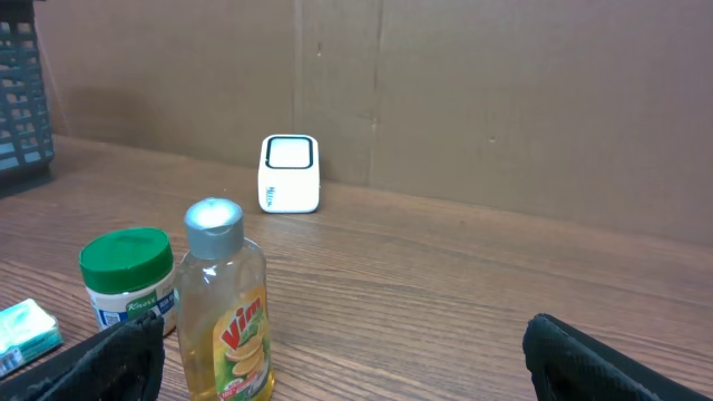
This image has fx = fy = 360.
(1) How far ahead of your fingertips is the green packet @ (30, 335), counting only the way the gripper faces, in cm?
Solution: 14cm.
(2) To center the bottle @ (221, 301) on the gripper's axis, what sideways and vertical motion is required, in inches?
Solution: Left 3in, then down 3in.
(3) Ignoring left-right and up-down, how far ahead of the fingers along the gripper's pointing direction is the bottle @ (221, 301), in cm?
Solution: 10cm.
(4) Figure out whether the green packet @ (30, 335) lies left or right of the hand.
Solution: Left.
